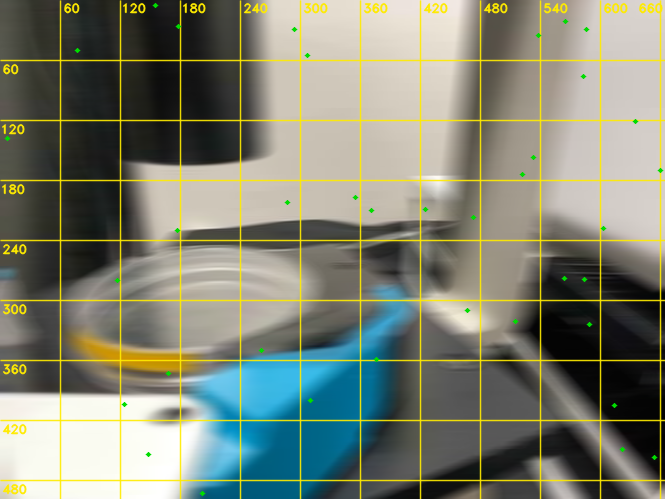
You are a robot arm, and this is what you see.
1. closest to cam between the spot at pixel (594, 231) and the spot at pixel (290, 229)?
The spot at pixel (594, 231)
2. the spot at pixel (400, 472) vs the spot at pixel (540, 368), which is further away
The spot at pixel (540, 368)
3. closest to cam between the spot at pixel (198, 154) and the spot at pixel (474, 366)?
The spot at pixel (198, 154)
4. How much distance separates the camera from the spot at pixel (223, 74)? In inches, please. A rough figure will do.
5 inches
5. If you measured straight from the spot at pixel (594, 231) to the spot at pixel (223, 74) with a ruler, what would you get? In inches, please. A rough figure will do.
11 inches
